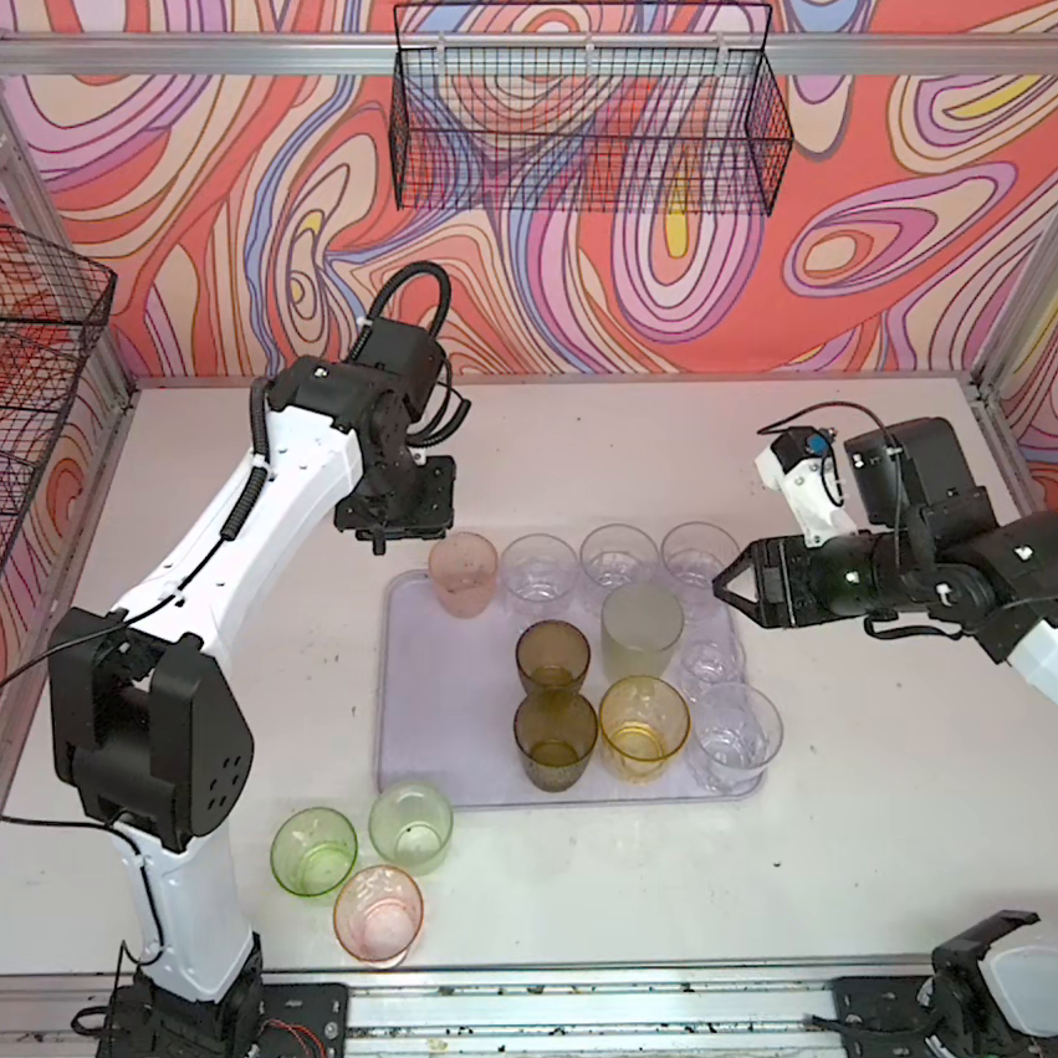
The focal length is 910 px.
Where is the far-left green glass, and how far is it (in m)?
(315, 849), 0.838 m
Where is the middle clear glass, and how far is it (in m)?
(538, 571), 0.993 m
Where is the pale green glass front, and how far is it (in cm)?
(644, 622), 87.5 cm
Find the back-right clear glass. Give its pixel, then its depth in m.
(690, 553), 0.986 m
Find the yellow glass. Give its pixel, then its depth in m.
(644, 722), 0.906 m
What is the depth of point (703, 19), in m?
0.92
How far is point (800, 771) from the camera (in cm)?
90.9
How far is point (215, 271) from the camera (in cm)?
113.8
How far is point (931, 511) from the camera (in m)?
0.56
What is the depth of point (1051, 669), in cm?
49.7
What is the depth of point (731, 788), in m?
0.88
